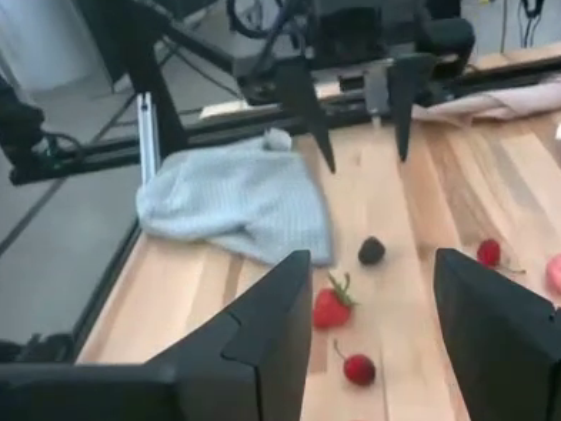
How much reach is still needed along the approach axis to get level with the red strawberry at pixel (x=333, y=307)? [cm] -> Along where the gripper points, the separation between its tips and the red strawberry at pixel (x=333, y=307) is 22.7 cm.
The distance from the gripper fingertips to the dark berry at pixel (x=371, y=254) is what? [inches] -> The dark berry at pixel (x=371, y=254) is located 13.1 in from the end effector's fingertips.
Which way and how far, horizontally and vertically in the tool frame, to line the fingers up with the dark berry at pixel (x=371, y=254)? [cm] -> To center the dark berry at pixel (x=371, y=254) on the tool axis, the gripper moves 2.8 cm right and 15.7 cm down.
